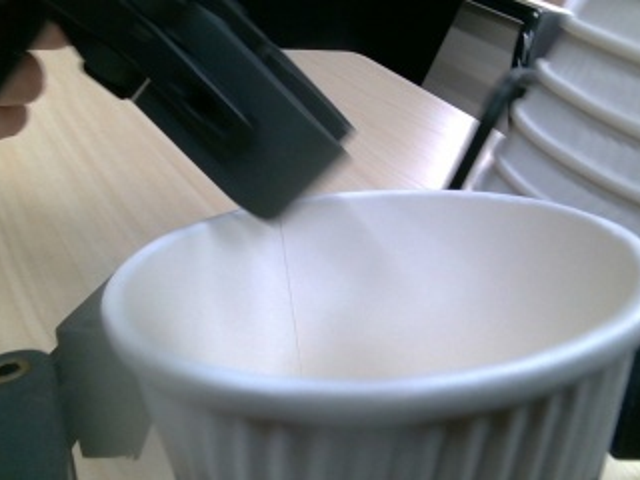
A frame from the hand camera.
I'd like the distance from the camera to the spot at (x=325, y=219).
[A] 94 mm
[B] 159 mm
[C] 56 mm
A

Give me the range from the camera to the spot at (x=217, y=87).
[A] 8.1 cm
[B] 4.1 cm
A

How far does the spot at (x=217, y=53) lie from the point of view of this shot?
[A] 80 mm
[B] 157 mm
A

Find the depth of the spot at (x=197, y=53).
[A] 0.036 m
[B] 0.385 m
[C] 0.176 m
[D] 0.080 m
D

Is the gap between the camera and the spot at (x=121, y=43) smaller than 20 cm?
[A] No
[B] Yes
B

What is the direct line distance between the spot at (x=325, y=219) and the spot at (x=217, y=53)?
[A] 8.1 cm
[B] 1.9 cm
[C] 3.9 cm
C

